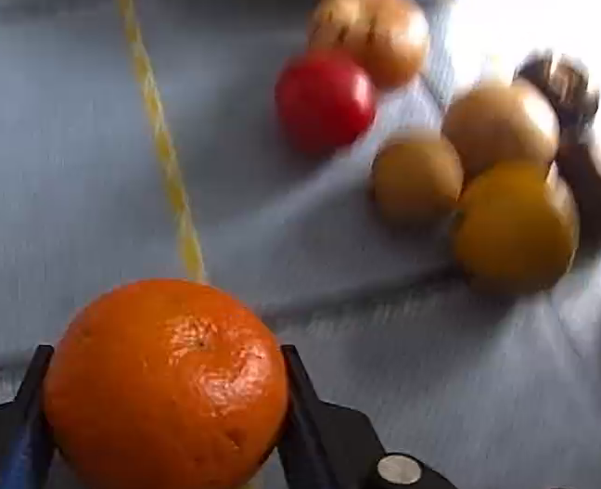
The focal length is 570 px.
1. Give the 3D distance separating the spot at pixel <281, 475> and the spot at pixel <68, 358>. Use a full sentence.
Measured in 3D, the distance from the spot at pixel <281, 475> to the spot at pixel <68, 358> is 2.4 inches.
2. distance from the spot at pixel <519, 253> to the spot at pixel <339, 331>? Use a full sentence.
Taking depth into account, the spot at pixel <519, 253> and the spot at pixel <339, 331> are 2.1 inches apart.
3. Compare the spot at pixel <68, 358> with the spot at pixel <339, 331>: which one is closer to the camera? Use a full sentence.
Out of the spot at pixel <68, 358> and the spot at pixel <339, 331>, closest to the camera is the spot at pixel <68, 358>.
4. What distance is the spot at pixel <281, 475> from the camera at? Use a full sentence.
Measured from the camera, the spot at pixel <281, 475> is 4.9 inches away.
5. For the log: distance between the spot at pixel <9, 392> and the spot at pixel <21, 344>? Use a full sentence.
Between the spot at pixel <9, 392> and the spot at pixel <21, 344>, the distance is 0.5 inches.
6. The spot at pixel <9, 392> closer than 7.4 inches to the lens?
yes
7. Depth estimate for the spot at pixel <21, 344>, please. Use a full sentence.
As far as I can tell, the spot at pixel <21, 344> is 5.1 inches from the camera.
